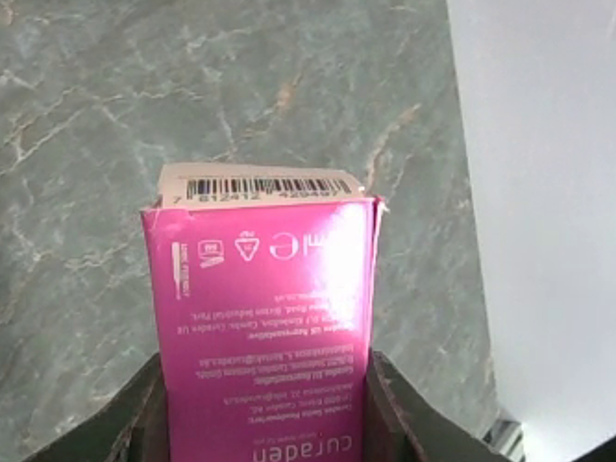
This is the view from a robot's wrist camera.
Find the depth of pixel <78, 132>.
Looks like 33.3cm.
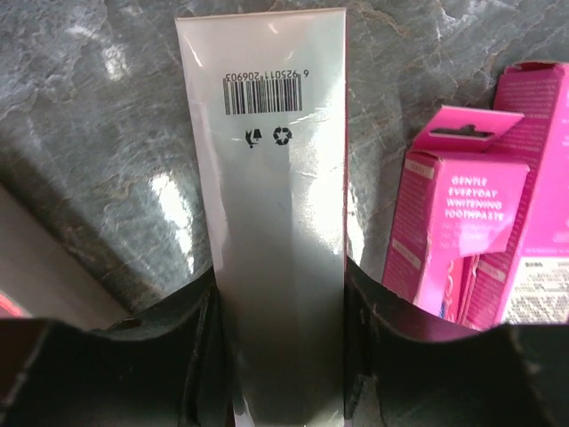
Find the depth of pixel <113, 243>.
Looks like 15.1cm.
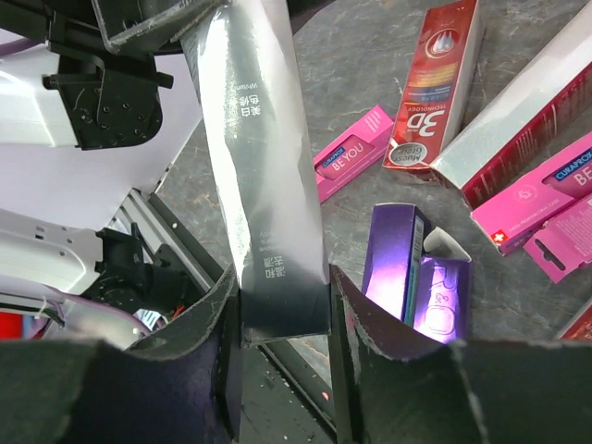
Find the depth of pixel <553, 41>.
Looks like 29.0cm.
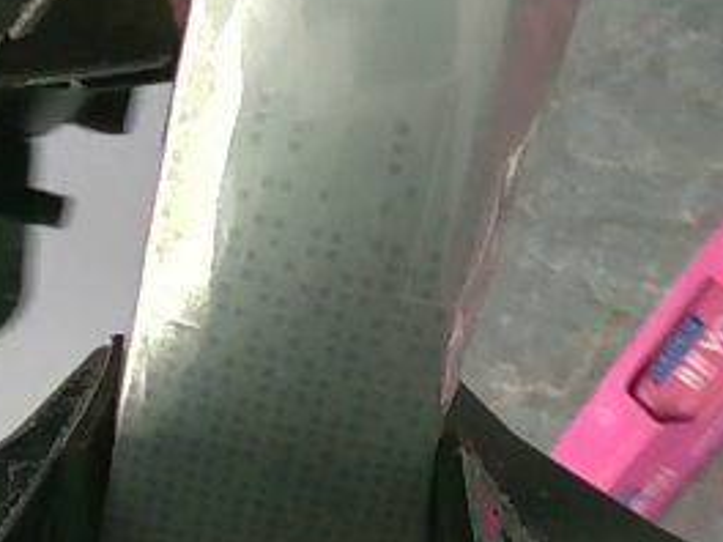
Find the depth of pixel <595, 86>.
Looks like 53.9cm.
